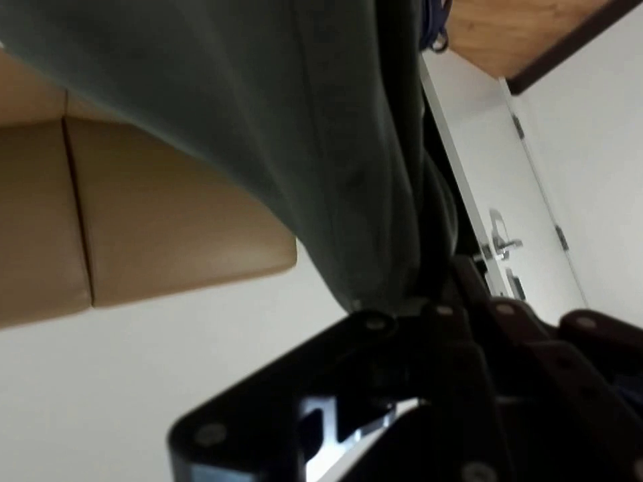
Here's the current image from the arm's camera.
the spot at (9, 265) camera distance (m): 1.20
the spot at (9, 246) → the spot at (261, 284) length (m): 0.68
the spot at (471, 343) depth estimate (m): 0.10
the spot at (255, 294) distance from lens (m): 1.59
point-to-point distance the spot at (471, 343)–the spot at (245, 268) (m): 1.45
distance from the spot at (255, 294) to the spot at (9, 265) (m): 0.65
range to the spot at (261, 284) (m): 1.60
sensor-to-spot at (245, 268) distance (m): 1.53
